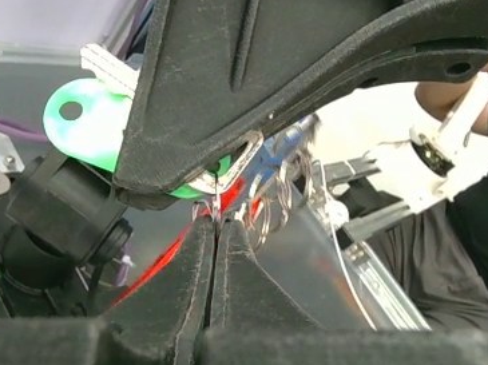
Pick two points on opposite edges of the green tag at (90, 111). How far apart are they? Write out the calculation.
Actual span ≈ 2.1 cm
Endpoints: (72, 157), (102, 82)
Span in pixels = √((102 - 72)² + (157 - 82)²) = 81 px
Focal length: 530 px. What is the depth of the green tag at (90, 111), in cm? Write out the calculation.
Distance = focal length × actual span / span in pixels = 530 × 2.1 / 81 = 13.7 cm
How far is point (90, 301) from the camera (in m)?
0.469
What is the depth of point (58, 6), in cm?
63.0
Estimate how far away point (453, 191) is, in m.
1.181
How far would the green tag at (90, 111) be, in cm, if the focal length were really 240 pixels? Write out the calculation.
Distance = focal length × actual span / span in pixels = 240 × 2.1 / 81 = 6.2 cm
